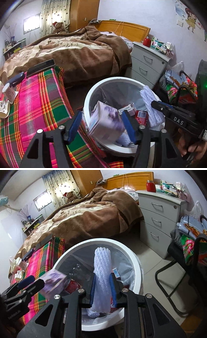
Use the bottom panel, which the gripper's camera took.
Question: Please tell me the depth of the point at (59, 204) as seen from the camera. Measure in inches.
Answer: It's about 73.9 inches away.

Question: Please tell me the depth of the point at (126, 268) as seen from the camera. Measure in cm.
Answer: Close to 19.1 centimeters.

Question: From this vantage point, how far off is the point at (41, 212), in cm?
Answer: About 175.9 centimeters from the camera.

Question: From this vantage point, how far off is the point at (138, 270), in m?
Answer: 0.136 meters.

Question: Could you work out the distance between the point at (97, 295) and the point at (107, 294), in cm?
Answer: Roughly 1.5 centimeters in a straight line.

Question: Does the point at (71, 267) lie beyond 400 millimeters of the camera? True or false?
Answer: False.

